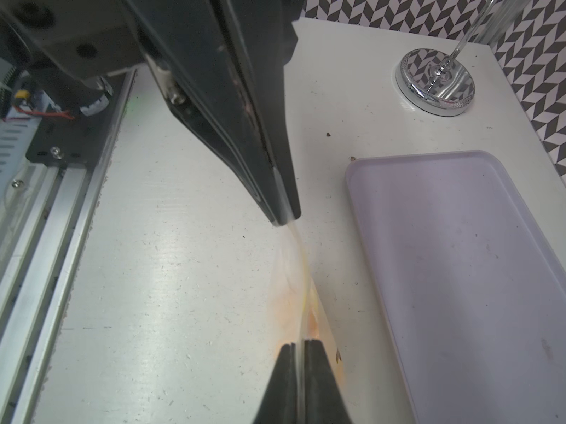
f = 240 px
Estimate the distance that separates point 369,235 and point 57,102. Report lengths in cm. I get 42.1 centimeters.
How far is point 328,225 located from point 209,376? Report lengths in cm. I get 20.5 centimeters.
Quick check: how far is point 166,287 from point 56,163? Report lengths in cm. 19.6 centimeters or so.
From this vantage point, how far off is point 307,230? Report lengths in cm. That's 30.6 centimeters.
which is deeper point 166,287 or point 57,102 point 57,102
quick check: point 56,163 or point 209,376 closer to cam? That would be point 209,376.
